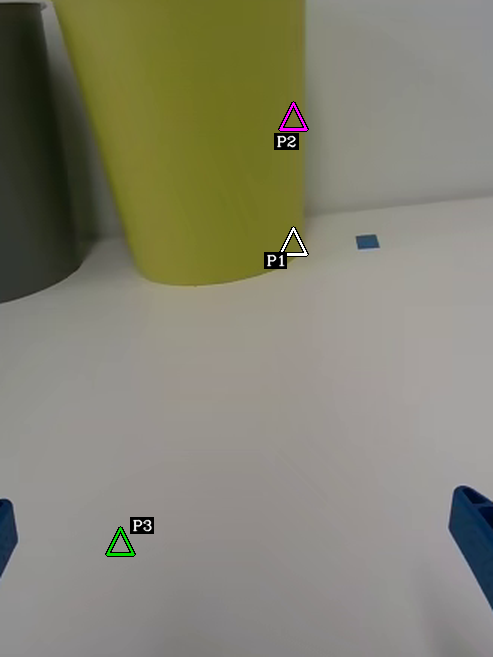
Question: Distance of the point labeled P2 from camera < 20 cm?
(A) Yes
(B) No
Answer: B

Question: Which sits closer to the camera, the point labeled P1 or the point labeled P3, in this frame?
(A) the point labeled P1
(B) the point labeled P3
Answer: B

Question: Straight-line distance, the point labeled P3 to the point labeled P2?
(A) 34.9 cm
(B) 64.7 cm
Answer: A

